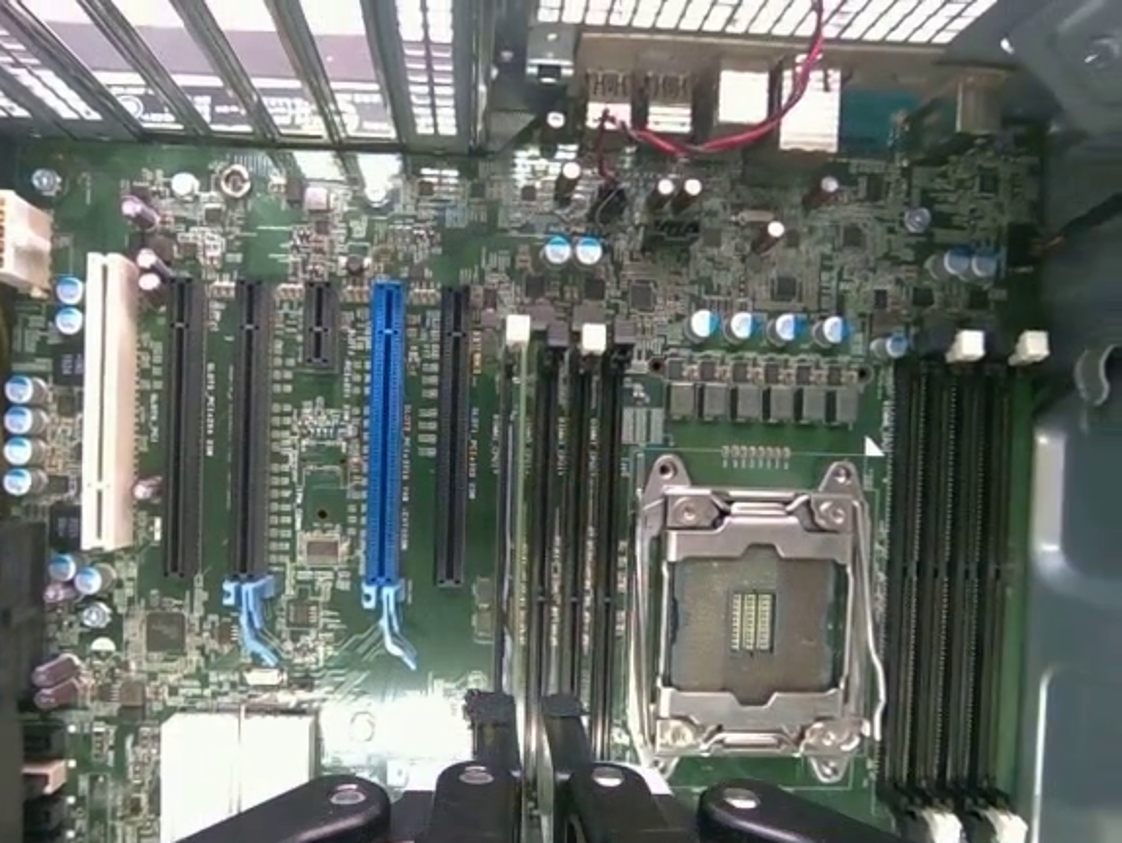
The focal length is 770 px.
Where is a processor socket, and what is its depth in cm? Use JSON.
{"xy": [755, 660], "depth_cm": 24.1}
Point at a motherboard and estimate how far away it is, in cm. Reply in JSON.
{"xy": [628, 431], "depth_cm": 24.1}
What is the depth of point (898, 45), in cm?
20.5
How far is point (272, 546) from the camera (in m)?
0.238
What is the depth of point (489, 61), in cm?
19.2
